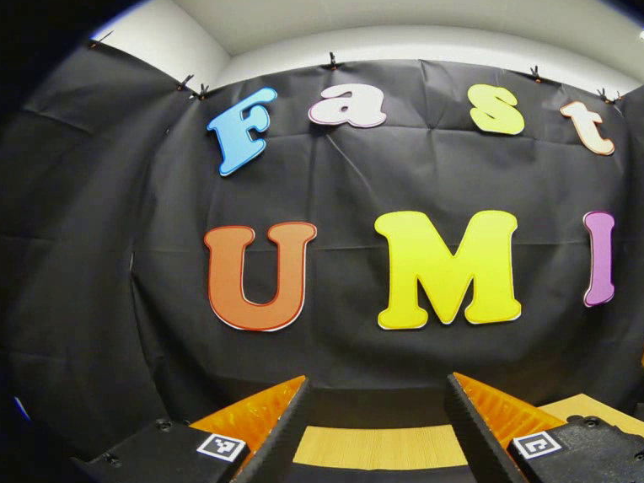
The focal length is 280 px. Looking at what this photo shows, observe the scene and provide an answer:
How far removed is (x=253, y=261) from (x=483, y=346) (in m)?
0.719

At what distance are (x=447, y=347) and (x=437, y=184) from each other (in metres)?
0.528

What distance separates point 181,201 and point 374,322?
79.4 cm

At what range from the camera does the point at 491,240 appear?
0.644 metres

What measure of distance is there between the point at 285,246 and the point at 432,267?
0.409 meters

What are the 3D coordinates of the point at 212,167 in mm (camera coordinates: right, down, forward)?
(-398, -300, 875)

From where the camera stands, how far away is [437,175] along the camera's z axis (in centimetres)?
71.1

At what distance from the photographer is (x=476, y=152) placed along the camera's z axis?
27.47 inches

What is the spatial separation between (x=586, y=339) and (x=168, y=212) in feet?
5.125

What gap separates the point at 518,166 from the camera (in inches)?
26.24

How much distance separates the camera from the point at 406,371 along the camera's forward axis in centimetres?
63.3

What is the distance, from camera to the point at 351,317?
691mm

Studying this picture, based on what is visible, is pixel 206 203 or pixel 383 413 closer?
pixel 383 413

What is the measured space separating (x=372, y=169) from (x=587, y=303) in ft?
2.835

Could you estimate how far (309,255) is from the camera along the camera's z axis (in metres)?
0.742

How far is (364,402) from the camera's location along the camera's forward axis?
0.640 m

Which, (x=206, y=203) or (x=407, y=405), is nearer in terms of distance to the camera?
(x=407, y=405)

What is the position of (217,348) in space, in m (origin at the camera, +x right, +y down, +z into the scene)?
(-0.347, 0.361, 0.746)

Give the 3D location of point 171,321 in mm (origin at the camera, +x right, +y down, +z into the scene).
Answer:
(-541, 285, 796)

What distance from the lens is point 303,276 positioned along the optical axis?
736 mm
